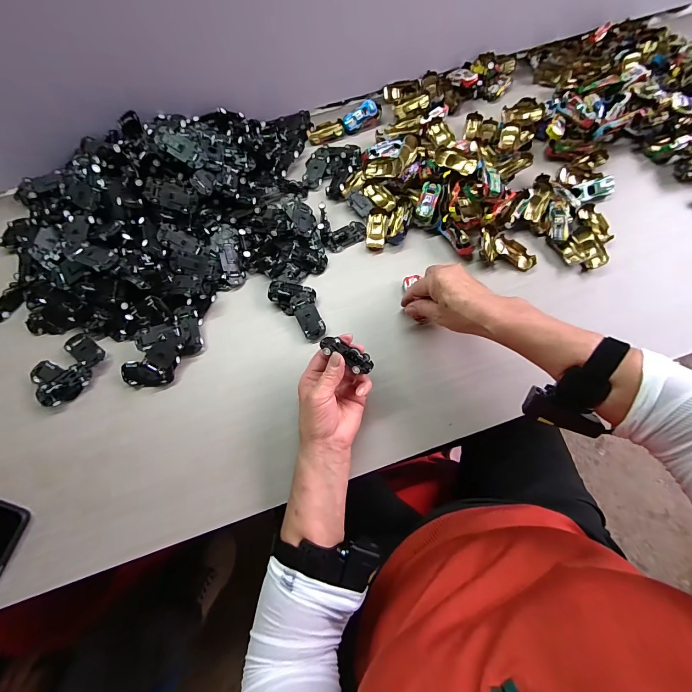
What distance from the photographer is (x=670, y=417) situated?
271 mm

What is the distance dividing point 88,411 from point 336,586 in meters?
0.366

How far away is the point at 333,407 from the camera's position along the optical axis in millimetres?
364

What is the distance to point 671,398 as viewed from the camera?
10.58 inches

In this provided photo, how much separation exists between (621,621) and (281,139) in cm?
67.8

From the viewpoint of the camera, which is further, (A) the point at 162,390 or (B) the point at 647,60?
(B) the point at 647,60

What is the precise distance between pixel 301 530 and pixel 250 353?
22.2 centimetres

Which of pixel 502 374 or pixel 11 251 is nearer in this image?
pixel 502 374

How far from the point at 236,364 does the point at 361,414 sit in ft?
0.585

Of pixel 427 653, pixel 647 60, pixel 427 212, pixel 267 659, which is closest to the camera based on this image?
pixel 427 653

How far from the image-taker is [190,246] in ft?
1.517

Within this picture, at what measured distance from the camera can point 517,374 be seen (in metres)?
0.411

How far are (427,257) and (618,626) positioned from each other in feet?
1.348

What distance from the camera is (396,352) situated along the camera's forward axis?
43.8 cm

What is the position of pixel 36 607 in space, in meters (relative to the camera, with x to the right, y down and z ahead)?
(-0.597, 0.503, 0.649)

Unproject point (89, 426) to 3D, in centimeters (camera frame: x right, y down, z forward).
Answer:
(-32.1, 10.0, 42.0)

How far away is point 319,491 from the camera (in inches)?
13.98

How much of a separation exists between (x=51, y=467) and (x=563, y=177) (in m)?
0.796

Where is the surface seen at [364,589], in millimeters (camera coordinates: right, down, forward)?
(19, 247, 342)

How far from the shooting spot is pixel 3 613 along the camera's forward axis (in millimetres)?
614

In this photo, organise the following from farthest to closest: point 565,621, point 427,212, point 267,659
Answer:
point 427,212 > point 267,659 > point 565,621

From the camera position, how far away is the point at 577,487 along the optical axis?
0.524 meters

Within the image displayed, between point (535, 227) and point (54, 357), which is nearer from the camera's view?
point (54, 357)
